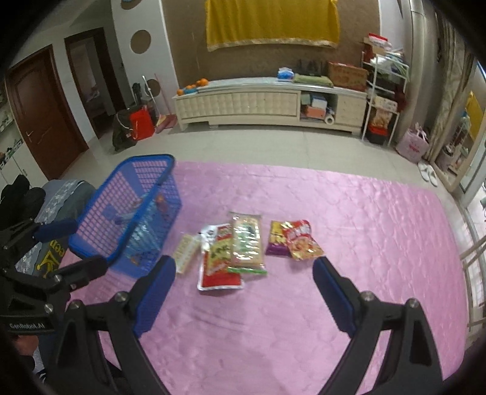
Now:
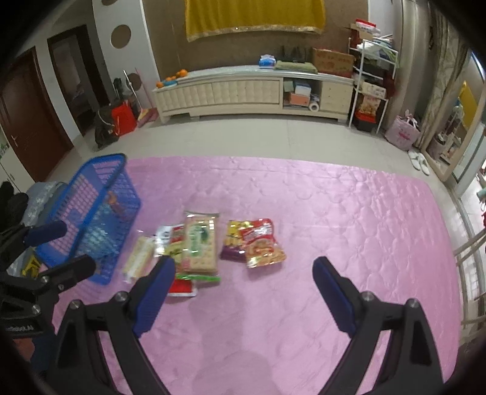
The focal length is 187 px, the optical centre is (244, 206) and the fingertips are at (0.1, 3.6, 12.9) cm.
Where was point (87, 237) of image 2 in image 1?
[133, 232]
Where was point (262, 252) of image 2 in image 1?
[304, 249]
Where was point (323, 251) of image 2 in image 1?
[351, 248]
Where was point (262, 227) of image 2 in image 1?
[301, 227]
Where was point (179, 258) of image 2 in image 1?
[227, 254]
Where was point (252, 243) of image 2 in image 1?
[294, 240]
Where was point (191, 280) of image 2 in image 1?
[240, 274]
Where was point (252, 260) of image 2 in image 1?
[296, 254]
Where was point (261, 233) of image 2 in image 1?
[301, 232]
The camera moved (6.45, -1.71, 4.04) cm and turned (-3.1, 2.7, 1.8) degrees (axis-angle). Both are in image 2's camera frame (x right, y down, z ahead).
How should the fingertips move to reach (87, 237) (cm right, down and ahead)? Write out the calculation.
Match in image 1: (133, 232)
Lens distortion: too large to triangulate
Estimated depth ≈ 21.4 cm
Right of the camera ≈ -24.7 cm
Down from the camera ≈ 4.9 cm
Offset = (right, down, depth) - fingertips = (-24.7, 4.9, 21.4) - (0.1, 3.6, 12.9) = (-24.8, 1.3, 8.5) cm
Would the fingertips close on that exact spot? no
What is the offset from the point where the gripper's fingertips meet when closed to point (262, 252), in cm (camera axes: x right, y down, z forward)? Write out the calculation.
Match in image 1: (304, 249)
Lens distortion: too large to triangulate
Estimated depth ≈ 28.2 cm
Right of the camera ≈ 2.9 cm
Down from the camera ≈ 7.2 cm
Offset = (right, down, depth) - fingertips = (2.9, 7.2, 28.2) - (0.1, 3.6, 12.9) = (2.8, 3.6, 15.3) cm
Would the fingertips close on that exact spot? no
